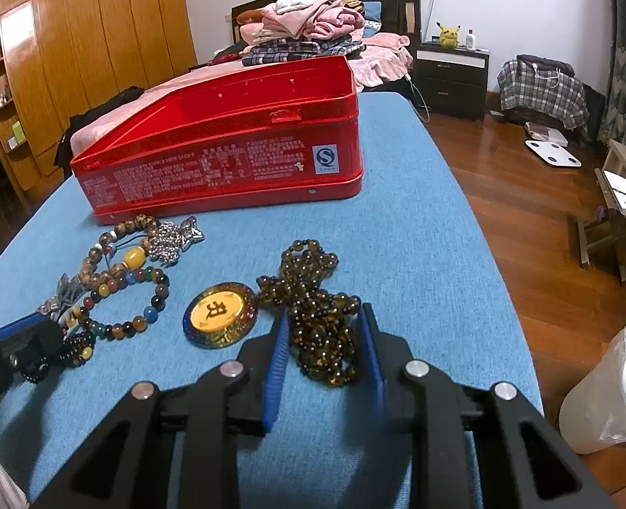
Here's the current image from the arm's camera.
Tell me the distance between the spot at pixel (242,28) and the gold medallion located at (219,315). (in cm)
About 210.8 cm.
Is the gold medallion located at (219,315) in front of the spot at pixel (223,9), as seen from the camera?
yes
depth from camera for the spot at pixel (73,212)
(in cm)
Somewhere near 27.0 cm.
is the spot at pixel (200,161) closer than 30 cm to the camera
yes
